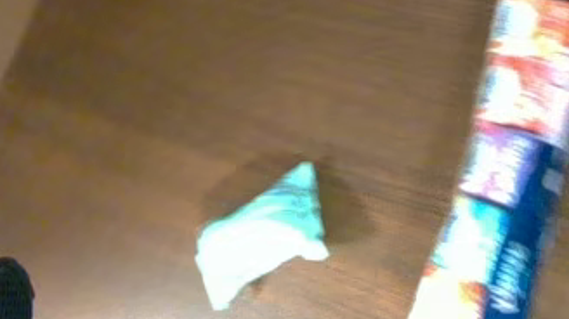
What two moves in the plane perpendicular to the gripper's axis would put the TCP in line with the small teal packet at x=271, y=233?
left by 6 cm / down by 23 cm

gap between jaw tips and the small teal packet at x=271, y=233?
about 37 cm

